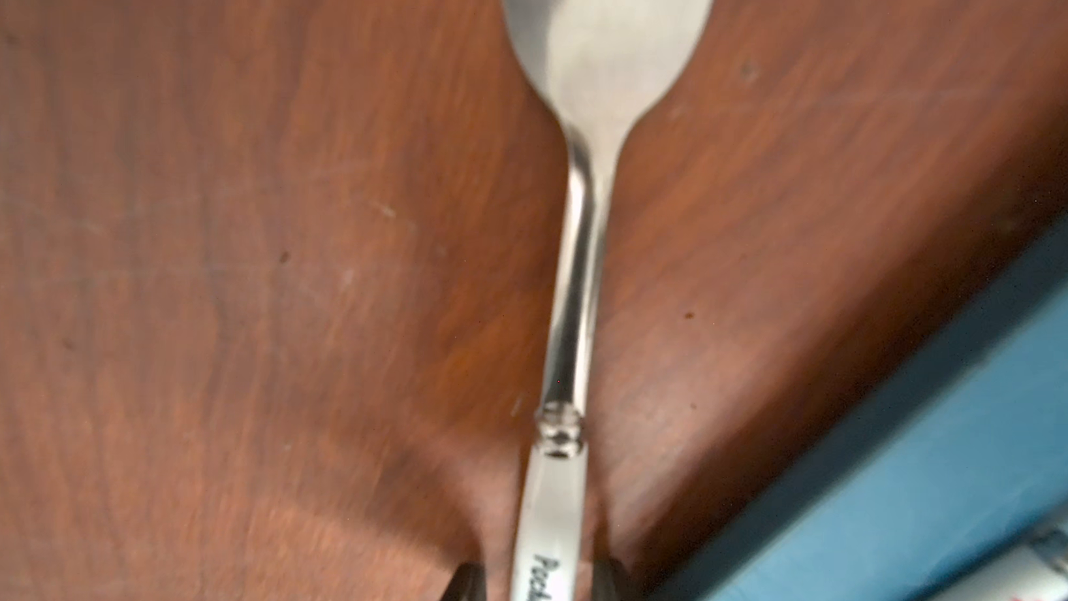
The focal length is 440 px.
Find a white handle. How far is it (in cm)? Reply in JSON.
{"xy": [549, 522], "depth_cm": 7.5}
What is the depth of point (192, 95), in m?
0.048
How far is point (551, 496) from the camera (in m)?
0.074
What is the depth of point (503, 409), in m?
0.072
